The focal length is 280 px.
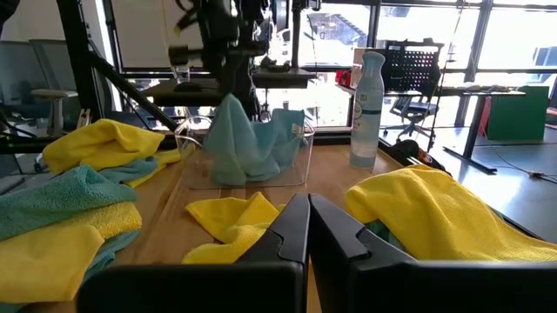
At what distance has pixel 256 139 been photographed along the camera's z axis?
0.528m

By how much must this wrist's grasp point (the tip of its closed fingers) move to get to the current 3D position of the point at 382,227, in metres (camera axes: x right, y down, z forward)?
(0.109, 0.066, 0.231)

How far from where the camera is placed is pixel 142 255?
354mm

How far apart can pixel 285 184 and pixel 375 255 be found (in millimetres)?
491

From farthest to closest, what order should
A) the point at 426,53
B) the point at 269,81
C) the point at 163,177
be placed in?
the point at 426,53 > the point at 269,81 > the point at 163,177

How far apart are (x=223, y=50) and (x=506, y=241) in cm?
49.2

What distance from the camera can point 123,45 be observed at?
10.445 ft

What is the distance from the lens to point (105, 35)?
308.1cm

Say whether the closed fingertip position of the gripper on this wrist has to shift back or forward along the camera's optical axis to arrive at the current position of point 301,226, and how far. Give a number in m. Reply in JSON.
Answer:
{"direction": "back", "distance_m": 0.032}

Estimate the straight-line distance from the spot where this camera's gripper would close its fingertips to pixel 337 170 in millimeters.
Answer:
523

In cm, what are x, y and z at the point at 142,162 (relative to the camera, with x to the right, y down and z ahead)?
(-26.9, 0.9, 53.6)

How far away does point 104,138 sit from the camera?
0.524m

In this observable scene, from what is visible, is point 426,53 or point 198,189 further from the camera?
point 426,53

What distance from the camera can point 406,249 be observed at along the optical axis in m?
0.320

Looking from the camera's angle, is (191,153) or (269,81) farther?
(269,81)

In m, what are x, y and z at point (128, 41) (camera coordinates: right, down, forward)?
(-1.752, -1.314, 3.170)

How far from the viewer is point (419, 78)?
7.612 feet

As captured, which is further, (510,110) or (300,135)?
(510,110)

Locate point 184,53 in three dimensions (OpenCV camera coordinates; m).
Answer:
(-0.169, -0.177, 0.480)

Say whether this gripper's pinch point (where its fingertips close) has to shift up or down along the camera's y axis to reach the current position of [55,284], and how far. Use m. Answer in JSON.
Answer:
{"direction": "down", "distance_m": 0.100}

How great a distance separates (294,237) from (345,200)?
1.011 feet

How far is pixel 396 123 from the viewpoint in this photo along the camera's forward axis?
10.200 ft

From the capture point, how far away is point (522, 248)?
0.953 feet

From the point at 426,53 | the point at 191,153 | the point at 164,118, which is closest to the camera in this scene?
the point at 191,153

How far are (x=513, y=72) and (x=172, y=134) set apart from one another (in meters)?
4.927

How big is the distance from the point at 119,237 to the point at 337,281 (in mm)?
363

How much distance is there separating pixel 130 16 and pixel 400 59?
285.5cm
